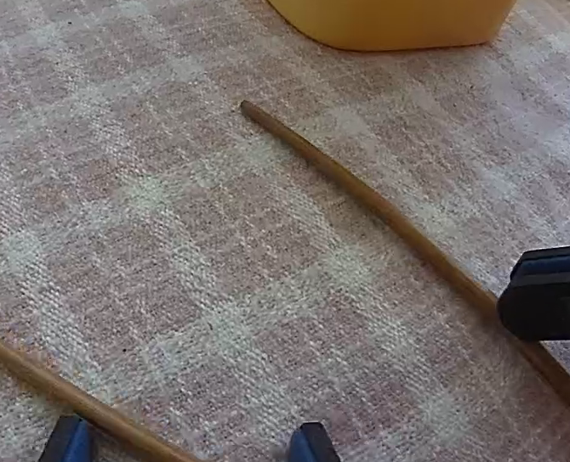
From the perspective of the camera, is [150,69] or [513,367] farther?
[150,69]

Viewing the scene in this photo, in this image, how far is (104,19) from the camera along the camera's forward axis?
0.193m

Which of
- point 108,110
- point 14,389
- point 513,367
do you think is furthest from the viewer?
point 108,110

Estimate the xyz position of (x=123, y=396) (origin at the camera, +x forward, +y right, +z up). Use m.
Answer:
(0.115, -0.038, -0.039)

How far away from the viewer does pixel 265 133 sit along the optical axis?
0.557ft

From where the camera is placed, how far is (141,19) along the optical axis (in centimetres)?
19.5

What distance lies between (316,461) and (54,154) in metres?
0.117

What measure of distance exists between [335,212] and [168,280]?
0.177 ft

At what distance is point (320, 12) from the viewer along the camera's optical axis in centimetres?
19.8

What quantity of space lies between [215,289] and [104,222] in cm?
3.7

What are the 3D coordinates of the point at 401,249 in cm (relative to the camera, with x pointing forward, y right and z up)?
(15.4, 3.5, -0.5)

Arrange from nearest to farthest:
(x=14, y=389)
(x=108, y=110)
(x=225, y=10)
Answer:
(x=14, y=389) → (x=108, y=110) → (x=225, y=10)

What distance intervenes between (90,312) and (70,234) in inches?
0.97

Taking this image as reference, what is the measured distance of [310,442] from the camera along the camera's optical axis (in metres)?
0.106

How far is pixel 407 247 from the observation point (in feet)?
0.507

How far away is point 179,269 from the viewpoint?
13.6 cm

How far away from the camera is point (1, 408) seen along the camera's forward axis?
4.22 inches

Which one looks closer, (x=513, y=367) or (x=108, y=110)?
(x=513, y=367)

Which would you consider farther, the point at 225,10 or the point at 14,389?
the point at 225,10

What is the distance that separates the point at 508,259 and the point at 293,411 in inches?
3.44

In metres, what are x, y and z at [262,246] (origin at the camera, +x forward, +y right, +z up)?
(0.145, -0.006, -0.004)

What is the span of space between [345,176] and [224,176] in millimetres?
37

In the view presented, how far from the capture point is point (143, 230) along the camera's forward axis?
0.461ft
